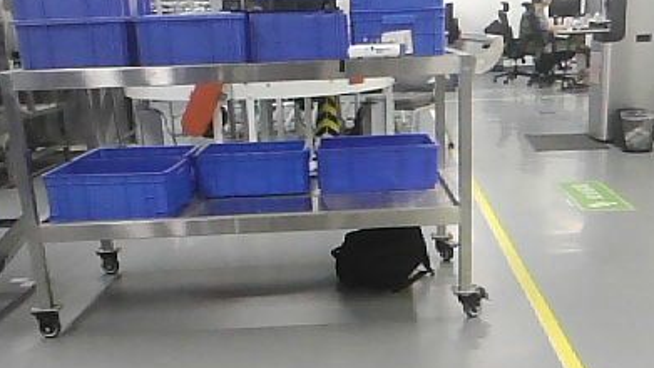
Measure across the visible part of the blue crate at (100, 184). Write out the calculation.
Actual size ≈ 46.7 cm
Edges: (48, 187), (193, 180)
Size in pixels = √((193 − 48)² + (187 − 180)²) = 145 px
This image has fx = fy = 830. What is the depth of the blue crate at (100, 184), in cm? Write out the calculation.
Distance = focal length × actual size / size in pixels = 830 × 46.7 / 145 = 267.3 cm
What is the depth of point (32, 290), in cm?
313.7
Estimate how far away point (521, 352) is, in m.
2.420
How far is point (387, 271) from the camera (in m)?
2.960
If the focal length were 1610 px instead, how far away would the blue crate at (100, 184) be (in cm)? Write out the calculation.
Distance = focal length × actual size / size in pixels = 1610 × 46.7 / 145 = 518.5 cm
